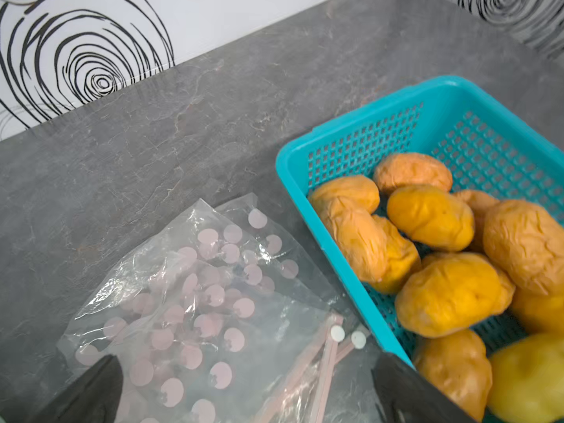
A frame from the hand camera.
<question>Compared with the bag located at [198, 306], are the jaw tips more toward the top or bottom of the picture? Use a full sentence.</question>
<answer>The jaw tips are closer to the bottom edge than the bag located at [198, 306].</answer>
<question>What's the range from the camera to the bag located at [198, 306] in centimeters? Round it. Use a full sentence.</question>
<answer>Judging by eye, the bag located at [198, 306] is 33 cm from the camera.</answer>
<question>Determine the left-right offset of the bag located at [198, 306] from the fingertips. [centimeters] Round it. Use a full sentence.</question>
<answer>Lining my fingers up with the bag located at [198, 306] takes a sideways move of 6 cm to the left.</answer>
